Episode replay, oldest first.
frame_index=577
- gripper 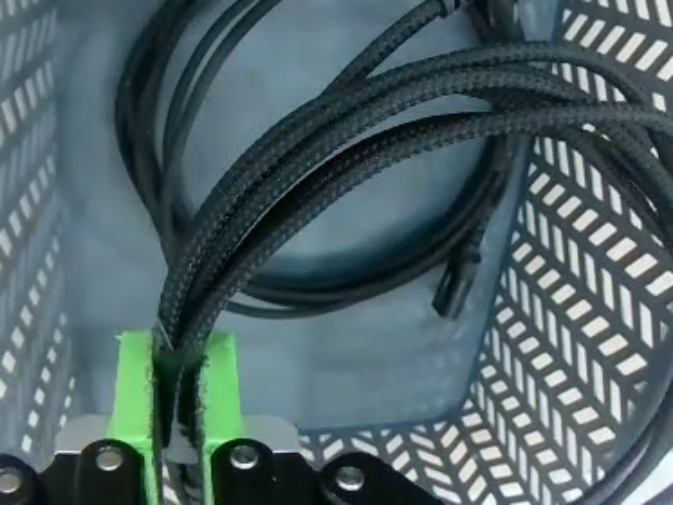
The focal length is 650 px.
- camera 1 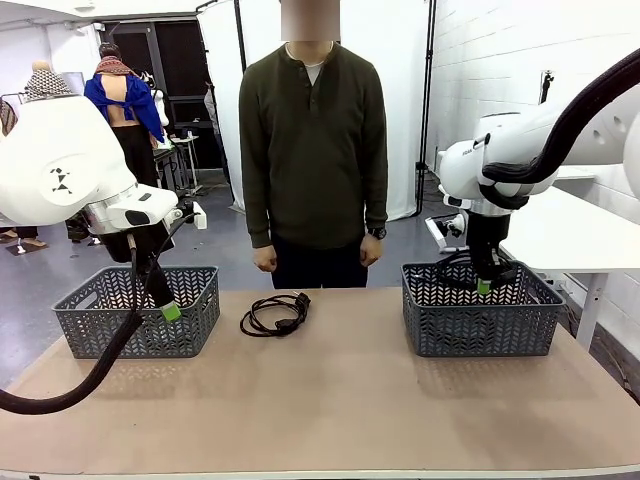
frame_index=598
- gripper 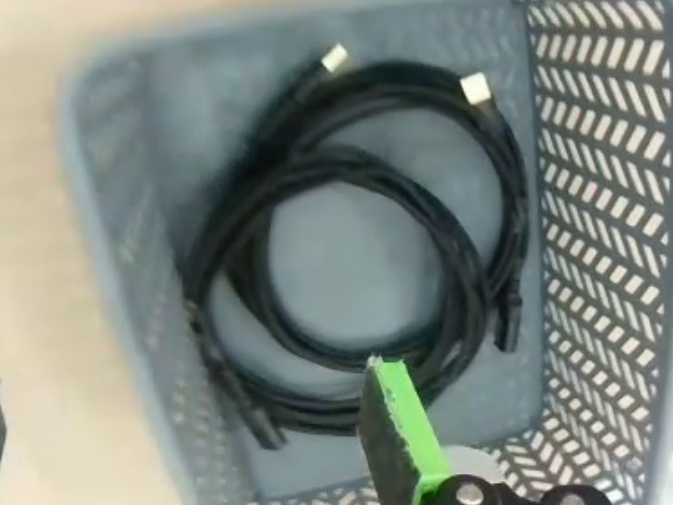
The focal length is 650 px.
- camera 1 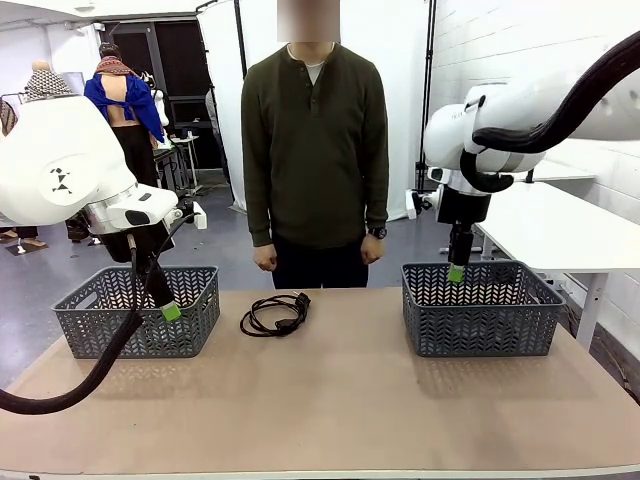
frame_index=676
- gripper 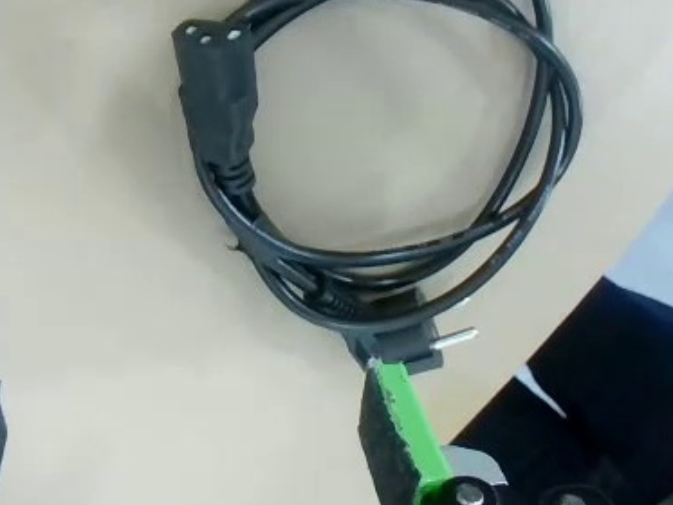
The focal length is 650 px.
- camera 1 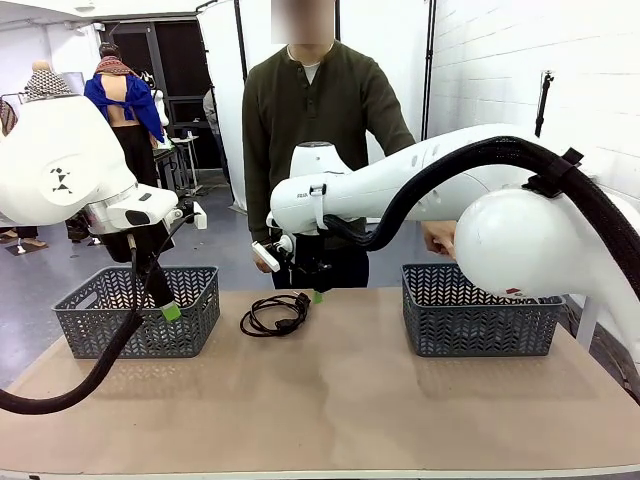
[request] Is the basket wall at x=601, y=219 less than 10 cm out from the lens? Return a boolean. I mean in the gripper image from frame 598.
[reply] False
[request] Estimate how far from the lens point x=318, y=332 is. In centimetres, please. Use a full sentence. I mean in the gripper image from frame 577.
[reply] The distance from the camera to point x=318, y=332 is 30.9 cm.
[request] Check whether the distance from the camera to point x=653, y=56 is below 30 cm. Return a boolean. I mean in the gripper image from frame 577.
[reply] True
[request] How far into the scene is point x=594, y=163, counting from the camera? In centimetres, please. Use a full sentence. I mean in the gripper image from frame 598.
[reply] Measured from the camera, point x=594, y=163 is 29.4 cm away.
